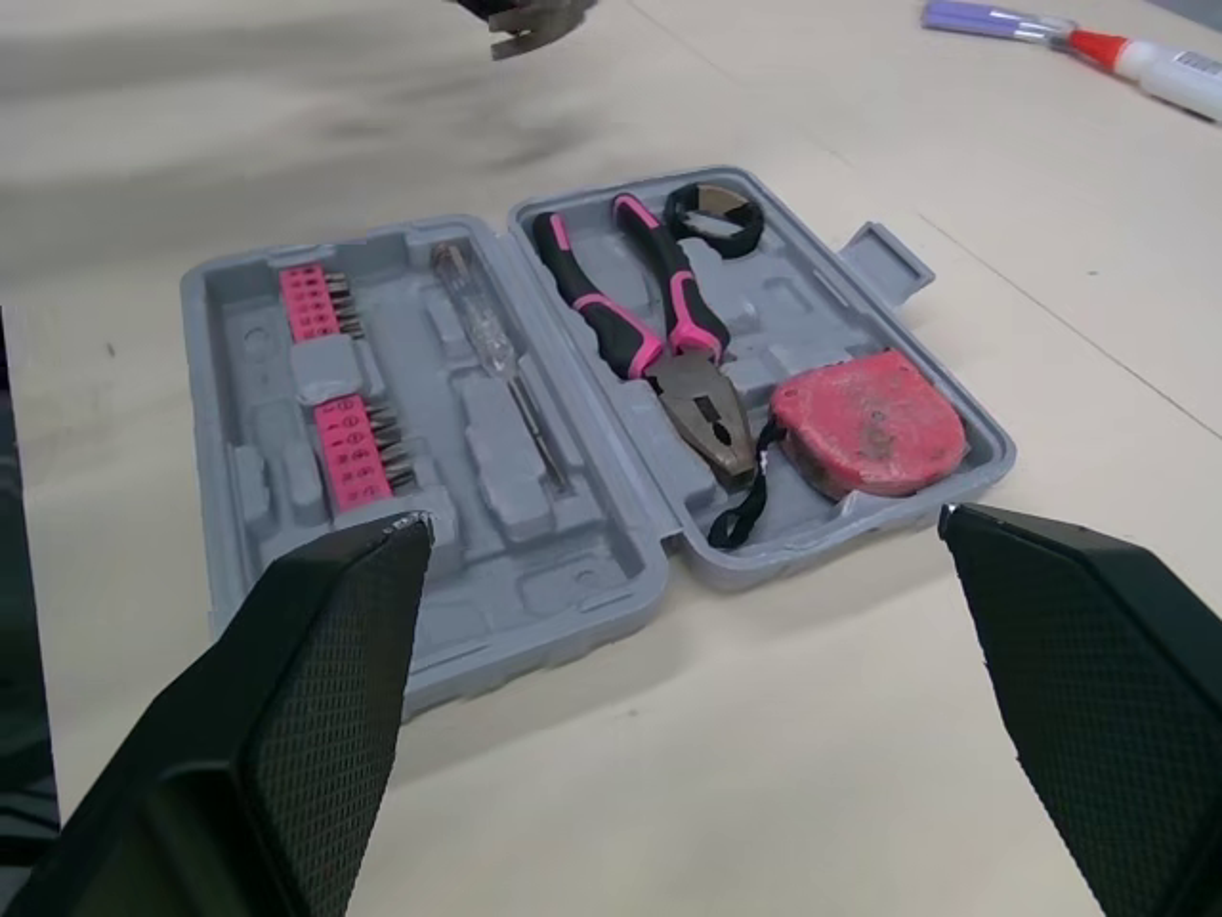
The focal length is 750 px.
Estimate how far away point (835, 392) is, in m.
0.263
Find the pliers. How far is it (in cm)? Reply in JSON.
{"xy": [701, 402], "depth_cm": 26.3}
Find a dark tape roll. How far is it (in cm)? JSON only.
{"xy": [718, 201], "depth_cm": 35.1}
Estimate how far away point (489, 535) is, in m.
0.228
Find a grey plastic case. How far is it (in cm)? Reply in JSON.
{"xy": [545, 574], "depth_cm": 22.2}
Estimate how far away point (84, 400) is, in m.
0.269
